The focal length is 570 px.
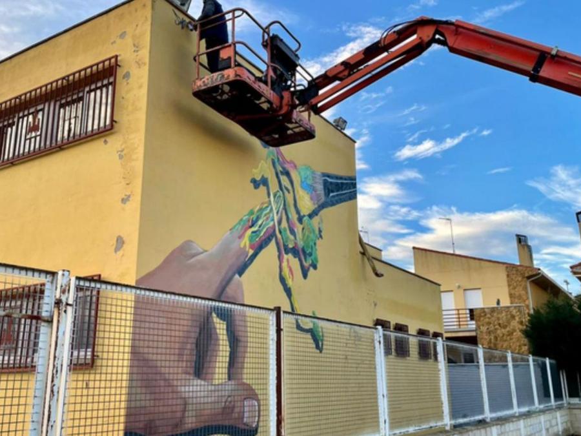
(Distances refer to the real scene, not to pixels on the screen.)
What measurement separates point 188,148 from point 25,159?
2.76 meters

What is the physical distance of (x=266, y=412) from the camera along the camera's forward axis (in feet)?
19.3

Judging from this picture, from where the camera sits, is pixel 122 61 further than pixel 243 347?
Yes

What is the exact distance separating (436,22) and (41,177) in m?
7.35

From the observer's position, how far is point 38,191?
8.77 m

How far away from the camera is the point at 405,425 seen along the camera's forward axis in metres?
7.77

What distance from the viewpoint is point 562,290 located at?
3265 centimetres

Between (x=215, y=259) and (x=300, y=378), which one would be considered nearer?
(x=300, y=378)

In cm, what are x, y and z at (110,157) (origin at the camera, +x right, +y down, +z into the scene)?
(-257, -85, 806)

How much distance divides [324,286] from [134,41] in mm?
6092

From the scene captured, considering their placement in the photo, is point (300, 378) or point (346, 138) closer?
point (300, 378)

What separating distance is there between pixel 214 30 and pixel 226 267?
3.74 metres

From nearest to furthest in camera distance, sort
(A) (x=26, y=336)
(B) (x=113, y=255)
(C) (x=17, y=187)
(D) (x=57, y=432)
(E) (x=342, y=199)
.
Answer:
(D) (x=57, y=432), (A) (x=26, y=336), (B) (x=113, y=255), (C) (x=17, y=187), (E) (x=342, y=199)

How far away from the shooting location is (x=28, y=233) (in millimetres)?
8642

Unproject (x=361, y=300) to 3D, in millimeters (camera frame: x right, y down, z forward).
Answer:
(1675, 1927, 13379)

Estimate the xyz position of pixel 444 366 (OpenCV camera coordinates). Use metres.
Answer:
(2.44, 2.36, 9.06)

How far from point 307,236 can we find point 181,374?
599 cm

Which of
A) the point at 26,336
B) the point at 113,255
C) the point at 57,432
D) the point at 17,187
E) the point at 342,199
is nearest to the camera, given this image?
the point at 57,432

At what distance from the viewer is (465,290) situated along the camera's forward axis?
31487 millimetres

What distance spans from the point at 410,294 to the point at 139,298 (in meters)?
11.7

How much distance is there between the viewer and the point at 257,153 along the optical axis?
10291 mm

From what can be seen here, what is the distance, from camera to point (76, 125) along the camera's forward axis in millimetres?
8767

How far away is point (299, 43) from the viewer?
10.3 meters
